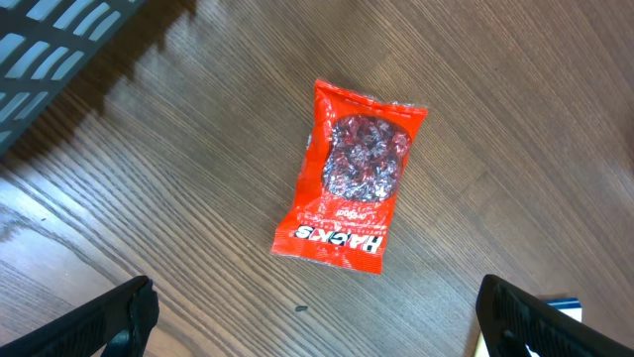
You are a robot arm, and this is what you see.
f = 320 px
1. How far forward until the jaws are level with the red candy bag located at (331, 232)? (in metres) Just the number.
0.177
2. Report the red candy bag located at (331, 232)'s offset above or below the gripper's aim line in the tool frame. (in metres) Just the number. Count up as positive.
-0.104
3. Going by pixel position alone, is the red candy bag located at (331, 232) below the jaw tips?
no
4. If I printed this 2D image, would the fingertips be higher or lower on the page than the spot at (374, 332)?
higher
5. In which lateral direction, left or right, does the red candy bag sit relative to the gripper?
right
